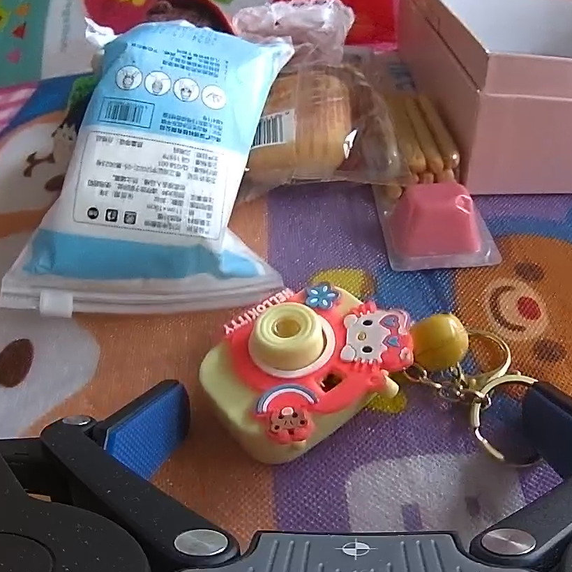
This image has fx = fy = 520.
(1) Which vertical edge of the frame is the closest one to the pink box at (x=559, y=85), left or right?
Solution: Right
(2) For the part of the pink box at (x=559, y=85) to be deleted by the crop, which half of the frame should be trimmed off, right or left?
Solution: Right
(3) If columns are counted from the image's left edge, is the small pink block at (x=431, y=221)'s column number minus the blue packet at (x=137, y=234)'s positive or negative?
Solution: Positive
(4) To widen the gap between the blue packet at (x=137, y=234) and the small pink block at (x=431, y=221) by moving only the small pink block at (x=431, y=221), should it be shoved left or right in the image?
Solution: Right
